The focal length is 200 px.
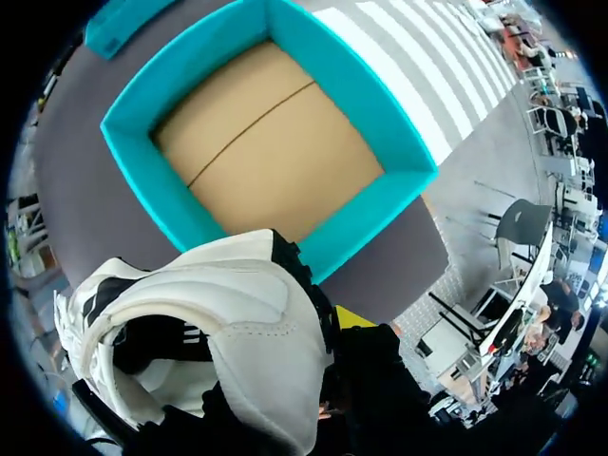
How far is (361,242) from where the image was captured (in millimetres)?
221

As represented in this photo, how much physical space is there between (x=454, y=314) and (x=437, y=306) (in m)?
0.465

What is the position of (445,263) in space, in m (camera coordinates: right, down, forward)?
(0.331, 0.078, 0.441)

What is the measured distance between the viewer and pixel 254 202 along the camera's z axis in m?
0.317

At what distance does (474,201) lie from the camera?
137.5 centimetres

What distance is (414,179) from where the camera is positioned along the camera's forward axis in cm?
23.8

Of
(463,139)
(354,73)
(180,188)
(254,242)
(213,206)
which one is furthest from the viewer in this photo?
(463,139)

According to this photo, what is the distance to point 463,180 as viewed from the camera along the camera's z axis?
1.293 meters

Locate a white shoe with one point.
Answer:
(204,328)

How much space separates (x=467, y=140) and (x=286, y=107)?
1720 mm

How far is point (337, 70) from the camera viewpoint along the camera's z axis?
8.03 inches

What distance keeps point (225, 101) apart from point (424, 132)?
1.341 metres

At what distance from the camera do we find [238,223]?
1.054 feet

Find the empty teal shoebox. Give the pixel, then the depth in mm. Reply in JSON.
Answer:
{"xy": [356, 223], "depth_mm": 259}

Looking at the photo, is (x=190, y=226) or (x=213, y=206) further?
(x=213, y=206)

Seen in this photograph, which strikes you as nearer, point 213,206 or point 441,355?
point 213,206

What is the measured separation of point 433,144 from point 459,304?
1.648 metres

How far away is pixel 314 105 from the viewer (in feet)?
0.944

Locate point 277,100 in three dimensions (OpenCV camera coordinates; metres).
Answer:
(-0.066, -0.221, 0.274)
